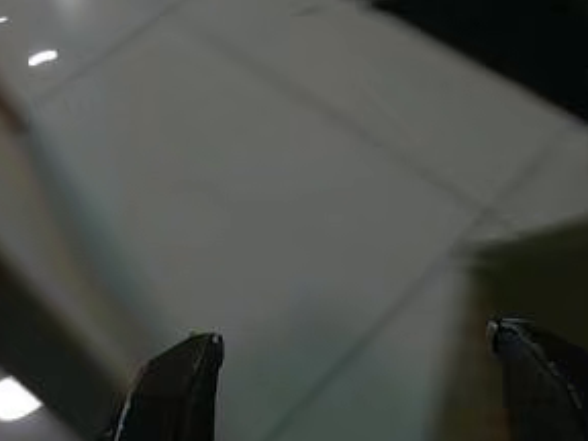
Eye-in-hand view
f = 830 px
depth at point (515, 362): 0.104 m
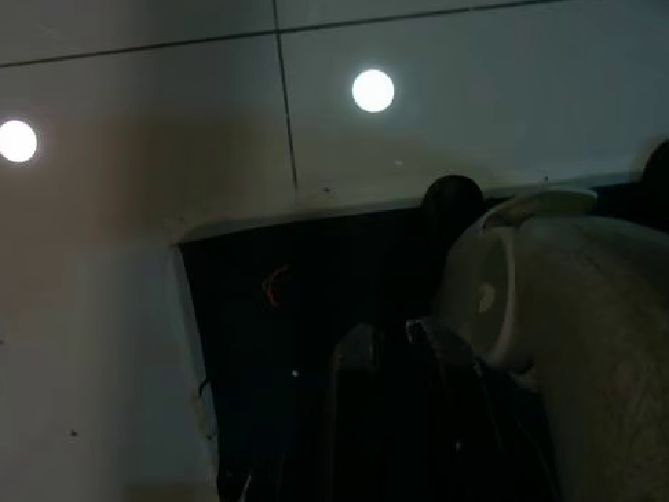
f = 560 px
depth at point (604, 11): 0.575 m
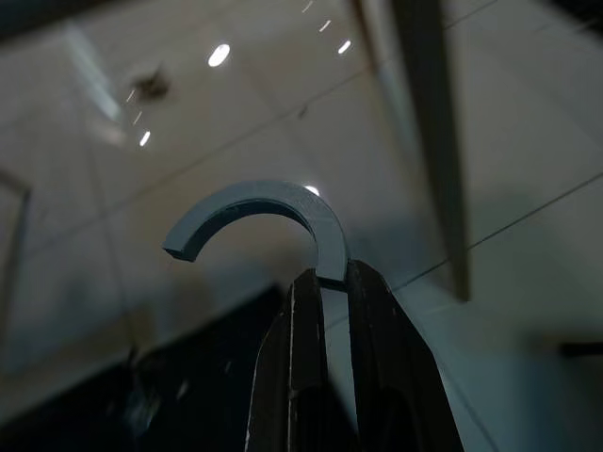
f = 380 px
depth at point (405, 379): 0.068 m
